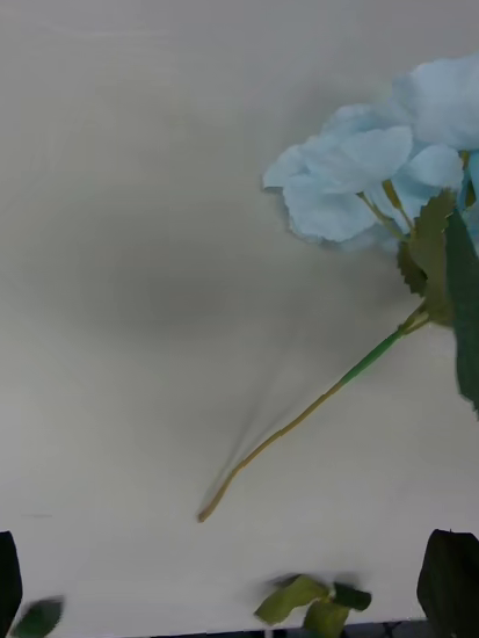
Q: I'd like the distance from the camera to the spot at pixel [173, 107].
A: It's 19.2 cm away.
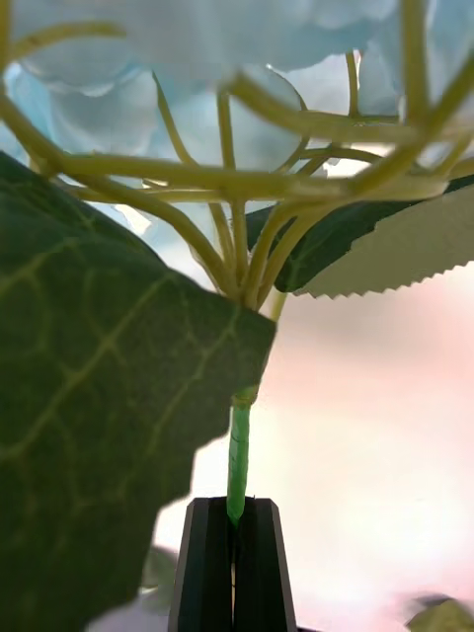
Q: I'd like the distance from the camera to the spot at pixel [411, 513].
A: It's 33.1 cm away.
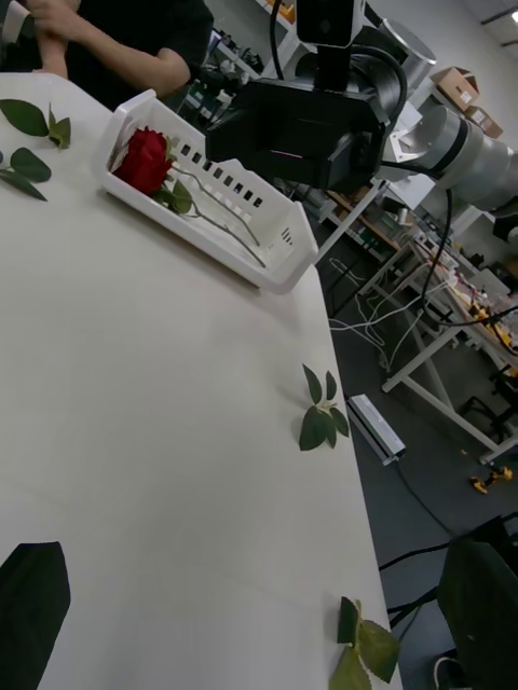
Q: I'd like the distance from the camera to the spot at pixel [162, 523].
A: It's 31.8 cm away.
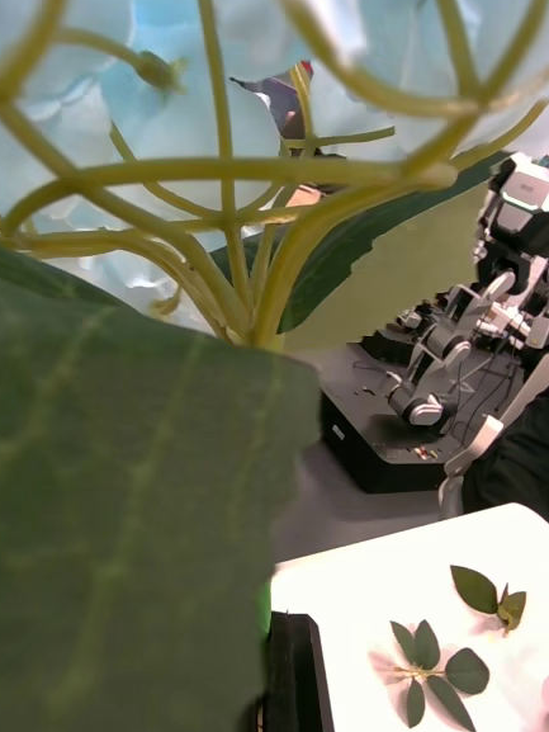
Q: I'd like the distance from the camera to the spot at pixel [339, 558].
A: It's 61.1 cm away.
